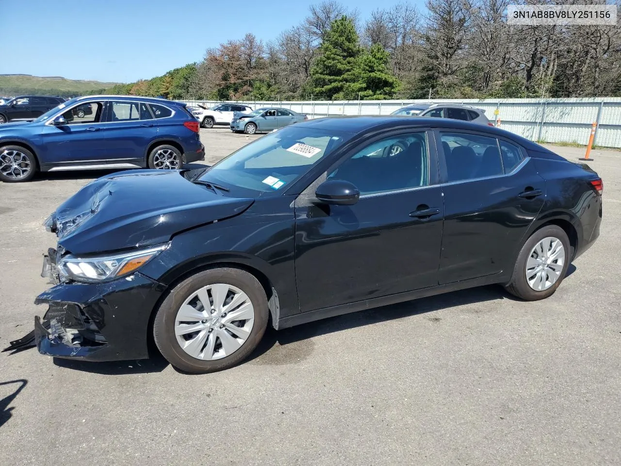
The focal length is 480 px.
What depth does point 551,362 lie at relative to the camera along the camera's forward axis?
3.40 metres

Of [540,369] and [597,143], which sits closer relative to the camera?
[540,369]

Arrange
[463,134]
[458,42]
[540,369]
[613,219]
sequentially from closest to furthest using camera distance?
1. [540,369]
2. [463,134]
3. [613,219]
4. [458,42]

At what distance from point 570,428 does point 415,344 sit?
117cm

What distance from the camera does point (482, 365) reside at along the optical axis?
334cm

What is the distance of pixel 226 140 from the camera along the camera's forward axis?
69.2 ft

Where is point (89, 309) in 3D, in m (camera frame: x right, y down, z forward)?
(-1.30, 0.45, 2.81)

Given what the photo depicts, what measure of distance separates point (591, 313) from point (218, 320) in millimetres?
3281

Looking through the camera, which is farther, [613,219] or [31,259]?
[613,219]

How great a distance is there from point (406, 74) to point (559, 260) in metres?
47.5

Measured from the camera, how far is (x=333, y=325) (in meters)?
3.93

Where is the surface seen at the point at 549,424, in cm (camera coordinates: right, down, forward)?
(136, 109, 272)

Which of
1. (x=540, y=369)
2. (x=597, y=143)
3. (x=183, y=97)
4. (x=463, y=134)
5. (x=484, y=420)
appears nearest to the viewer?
(x=484, y=420)

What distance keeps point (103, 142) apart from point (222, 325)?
7797 mm

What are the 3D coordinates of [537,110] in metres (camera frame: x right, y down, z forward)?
(10.75, -5.78, 22.66)

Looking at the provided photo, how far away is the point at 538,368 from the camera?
3.33 meters

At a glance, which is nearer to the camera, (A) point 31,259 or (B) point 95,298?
(B) point 95,298

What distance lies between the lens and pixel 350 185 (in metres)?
3.26

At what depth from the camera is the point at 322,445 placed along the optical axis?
2.52m

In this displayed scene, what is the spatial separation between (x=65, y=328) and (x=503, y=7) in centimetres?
4171

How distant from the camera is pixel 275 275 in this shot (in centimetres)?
320

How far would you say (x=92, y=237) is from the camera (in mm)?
2961

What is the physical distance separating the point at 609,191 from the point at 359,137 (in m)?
8.66
